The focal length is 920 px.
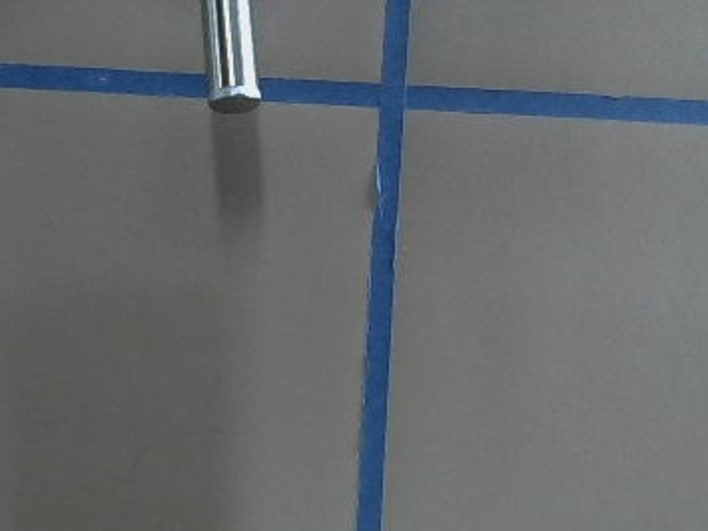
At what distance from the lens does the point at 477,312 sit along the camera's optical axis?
14.69 inches

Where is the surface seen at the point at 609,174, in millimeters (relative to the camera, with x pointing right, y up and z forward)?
(103, 37, 377)

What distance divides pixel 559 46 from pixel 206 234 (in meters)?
0.163

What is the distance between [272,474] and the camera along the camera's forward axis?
36.8 cm

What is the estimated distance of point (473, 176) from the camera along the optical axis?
0.375m

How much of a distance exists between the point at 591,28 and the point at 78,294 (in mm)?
235

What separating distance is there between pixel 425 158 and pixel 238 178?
77 millimetres

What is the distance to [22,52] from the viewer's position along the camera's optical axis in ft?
1.219

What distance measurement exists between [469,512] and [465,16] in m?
0.199

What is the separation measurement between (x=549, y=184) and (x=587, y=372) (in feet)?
0.251

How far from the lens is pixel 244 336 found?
37.0 cm

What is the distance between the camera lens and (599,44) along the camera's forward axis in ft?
1.243

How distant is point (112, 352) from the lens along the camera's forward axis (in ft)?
1.207

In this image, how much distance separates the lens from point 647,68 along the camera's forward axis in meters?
0.379

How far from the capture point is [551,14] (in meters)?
0.379

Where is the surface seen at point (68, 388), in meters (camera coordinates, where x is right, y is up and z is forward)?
(-0.114, -0.049, 0.367)

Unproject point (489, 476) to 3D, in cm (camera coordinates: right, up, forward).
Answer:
(5.3, -8.3, 37.0)

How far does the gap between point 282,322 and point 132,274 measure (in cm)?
6.3
